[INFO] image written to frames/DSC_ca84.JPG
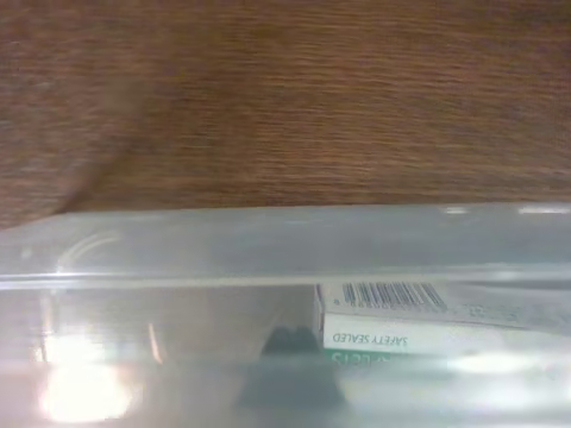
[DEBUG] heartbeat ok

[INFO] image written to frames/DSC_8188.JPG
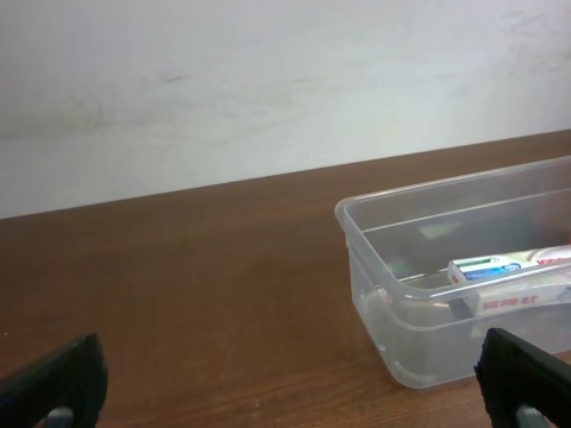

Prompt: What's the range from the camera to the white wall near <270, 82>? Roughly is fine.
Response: Roughly 58 cm.

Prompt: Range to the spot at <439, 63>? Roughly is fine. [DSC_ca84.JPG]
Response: About 11 cm.

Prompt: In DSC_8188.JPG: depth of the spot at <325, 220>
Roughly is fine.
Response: Estimated at 50 cm.

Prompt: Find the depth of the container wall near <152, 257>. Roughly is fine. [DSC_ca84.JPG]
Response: About 12 cm from the camera.

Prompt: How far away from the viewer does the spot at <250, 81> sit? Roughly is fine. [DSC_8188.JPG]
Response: I'd estimate 58 cm.

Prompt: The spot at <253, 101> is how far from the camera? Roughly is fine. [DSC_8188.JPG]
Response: Looks like 59 cm.

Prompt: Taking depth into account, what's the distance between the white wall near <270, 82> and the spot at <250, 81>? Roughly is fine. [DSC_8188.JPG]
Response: Best guess: 3 cm.

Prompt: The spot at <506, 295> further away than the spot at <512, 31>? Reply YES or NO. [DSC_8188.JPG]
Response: NO

